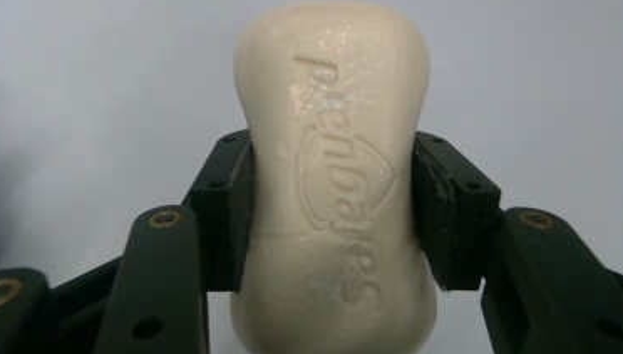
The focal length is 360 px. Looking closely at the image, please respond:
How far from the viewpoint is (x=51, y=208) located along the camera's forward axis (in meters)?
0.172

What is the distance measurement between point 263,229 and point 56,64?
0.554 feet

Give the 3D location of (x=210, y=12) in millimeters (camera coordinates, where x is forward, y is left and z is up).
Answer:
(198, 56, 91)

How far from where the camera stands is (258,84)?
0.306 feet

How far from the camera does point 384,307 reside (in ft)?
0.297

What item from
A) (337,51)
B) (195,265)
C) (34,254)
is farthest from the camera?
(34,254)

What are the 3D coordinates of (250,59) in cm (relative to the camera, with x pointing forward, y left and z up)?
(9.4, 1.6, 3.1)

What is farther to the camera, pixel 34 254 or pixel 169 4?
pixel 169 4

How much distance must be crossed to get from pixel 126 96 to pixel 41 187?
0.196 feet

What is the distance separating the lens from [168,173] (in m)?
0.179

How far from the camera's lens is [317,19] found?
9.1 centimetres

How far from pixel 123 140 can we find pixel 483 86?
7.64 inches

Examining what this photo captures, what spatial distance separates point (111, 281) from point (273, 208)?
0.039m

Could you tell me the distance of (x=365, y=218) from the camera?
9.1 centimetres

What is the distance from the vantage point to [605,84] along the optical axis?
20.7cm

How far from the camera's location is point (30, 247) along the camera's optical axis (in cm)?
16.8

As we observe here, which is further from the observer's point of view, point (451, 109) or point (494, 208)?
point (451, 109)

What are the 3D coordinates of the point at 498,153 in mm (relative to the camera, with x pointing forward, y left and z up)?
(194, -100, 13)

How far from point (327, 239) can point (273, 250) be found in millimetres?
14

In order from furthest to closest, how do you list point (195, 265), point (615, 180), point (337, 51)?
point (615, 180), point (337, 51), point (195, 265)

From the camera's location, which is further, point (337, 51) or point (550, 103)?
point (550, 103)

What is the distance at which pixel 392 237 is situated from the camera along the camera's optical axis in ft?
0.304

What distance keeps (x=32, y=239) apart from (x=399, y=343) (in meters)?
0.172
